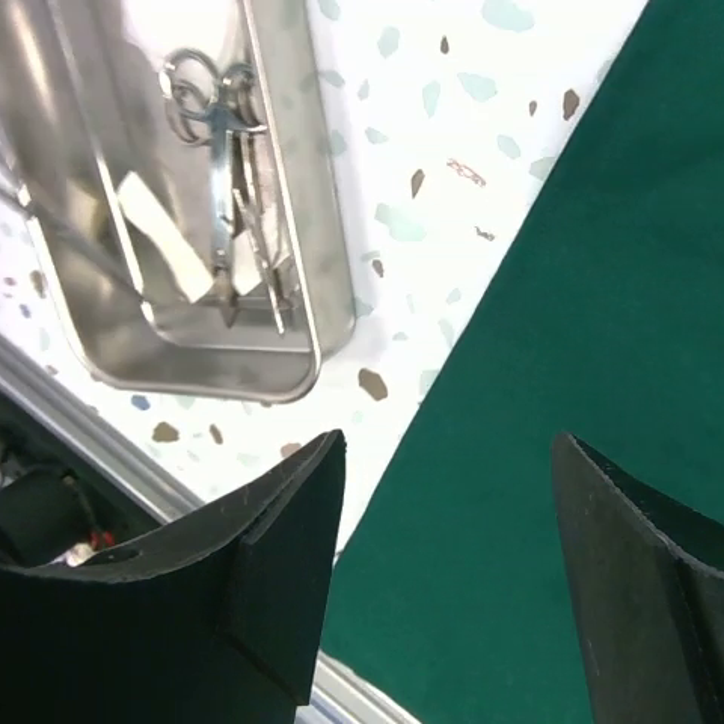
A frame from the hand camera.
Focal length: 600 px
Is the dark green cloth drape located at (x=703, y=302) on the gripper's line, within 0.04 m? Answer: No
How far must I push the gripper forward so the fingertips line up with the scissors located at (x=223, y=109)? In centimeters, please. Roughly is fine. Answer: Roughly 18 cm
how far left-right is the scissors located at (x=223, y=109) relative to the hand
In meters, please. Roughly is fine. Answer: 0.10 m to the left
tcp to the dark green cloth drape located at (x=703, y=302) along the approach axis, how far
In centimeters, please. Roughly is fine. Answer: Roughly 8 cm
